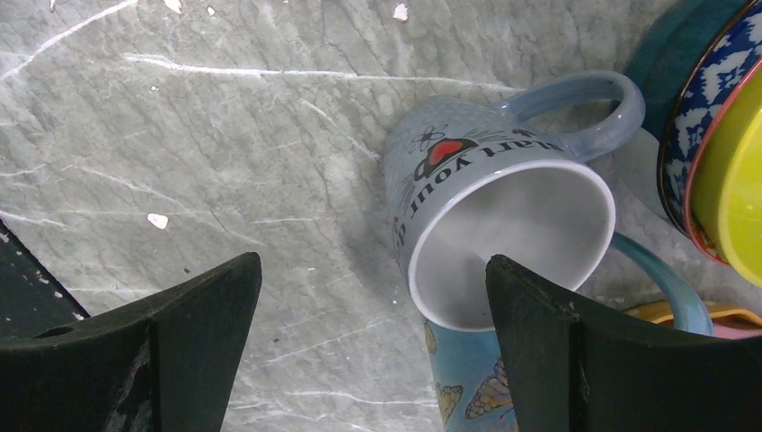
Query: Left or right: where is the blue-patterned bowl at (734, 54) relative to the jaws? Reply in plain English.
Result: Relative to my fingers, the blue-patterned bowl at (734, 54) is on my right.
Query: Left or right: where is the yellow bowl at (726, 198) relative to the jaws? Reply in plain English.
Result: Relative to my fingers, the yellow bowl at (726, 198) is on my right.
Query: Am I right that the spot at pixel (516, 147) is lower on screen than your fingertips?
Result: No.
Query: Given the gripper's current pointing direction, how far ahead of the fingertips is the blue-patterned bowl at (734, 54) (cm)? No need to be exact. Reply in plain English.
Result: The along-axis distance from the fingertips to the blue-patterned bowl at (734, 54) works out to 3 centimetres.
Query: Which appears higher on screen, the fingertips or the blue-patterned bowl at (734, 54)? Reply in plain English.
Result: The blue-patterned bowl at (734, 54) is higher in the frame.
